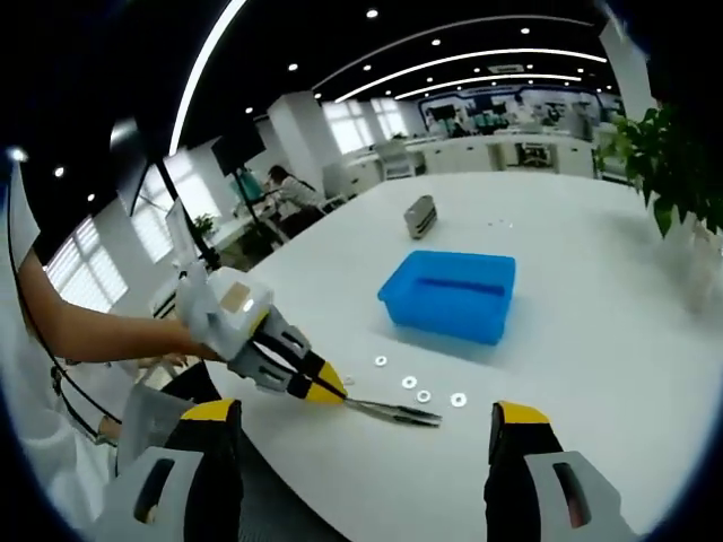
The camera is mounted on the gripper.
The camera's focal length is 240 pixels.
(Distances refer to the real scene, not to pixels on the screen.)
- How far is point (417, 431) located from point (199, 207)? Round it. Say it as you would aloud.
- four hundred seventy-seven centimetres
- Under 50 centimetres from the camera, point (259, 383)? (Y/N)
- Y
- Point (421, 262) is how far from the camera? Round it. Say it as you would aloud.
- thirty-eight centimetres
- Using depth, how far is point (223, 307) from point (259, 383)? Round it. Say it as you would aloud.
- nine centimetres
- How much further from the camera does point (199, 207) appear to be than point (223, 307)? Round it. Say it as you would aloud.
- three hundred twenty-eight centimetres
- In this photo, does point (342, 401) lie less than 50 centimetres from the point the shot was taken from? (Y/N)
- Y
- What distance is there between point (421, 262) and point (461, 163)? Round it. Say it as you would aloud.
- two hundred fifty centimetres
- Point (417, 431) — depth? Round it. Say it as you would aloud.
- twenty centimetres
